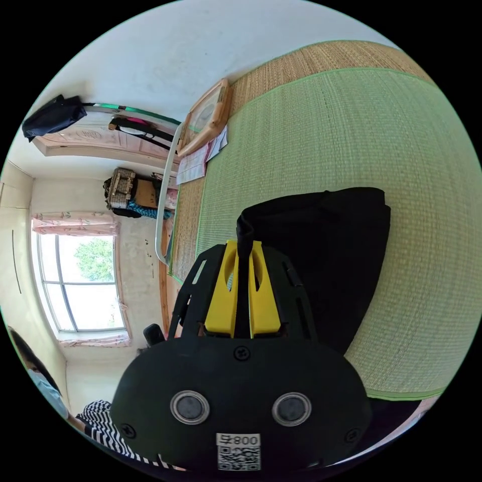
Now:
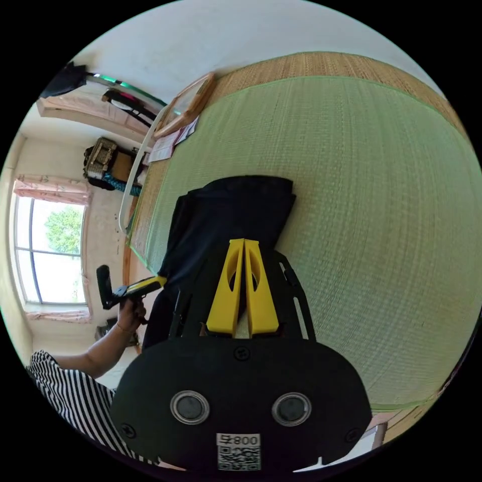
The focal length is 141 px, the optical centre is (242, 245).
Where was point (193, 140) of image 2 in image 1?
[229, 153]
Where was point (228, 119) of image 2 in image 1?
[270, 124]
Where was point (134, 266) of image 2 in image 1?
[171, 287]
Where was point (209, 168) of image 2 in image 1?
[266, 182]
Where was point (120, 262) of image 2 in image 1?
[157, 285]
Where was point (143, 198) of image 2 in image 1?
[179, 223]
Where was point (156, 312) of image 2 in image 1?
hidden
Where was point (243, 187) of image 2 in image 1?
[329, 203]
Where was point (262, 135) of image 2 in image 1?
[326, 139]
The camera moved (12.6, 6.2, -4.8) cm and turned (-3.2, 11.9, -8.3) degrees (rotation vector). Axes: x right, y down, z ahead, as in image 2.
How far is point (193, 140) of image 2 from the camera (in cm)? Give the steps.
Match in image 1: (229, 153)
Lens distortion: too large to triangulate
Depth ≈ 50.6 cm
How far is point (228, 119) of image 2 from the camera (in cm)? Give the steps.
Match in image 1: (270, 124)
Lens distortion: too large to triangulate
Depth ≈ 39.4 cm
